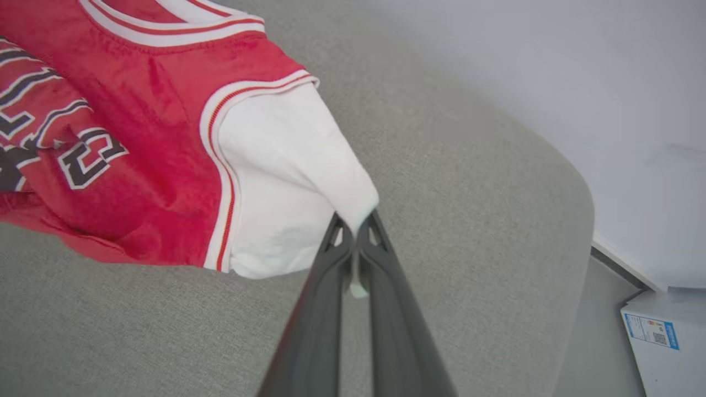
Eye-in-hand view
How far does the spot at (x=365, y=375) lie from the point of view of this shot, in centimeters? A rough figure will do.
24 cm
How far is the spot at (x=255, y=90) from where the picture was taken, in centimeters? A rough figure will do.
15 cm
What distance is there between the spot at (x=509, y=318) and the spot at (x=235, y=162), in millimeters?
303 mm
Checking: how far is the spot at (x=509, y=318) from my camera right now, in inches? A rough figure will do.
11 in
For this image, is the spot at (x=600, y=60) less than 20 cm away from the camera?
nope
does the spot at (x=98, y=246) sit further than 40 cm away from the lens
nope
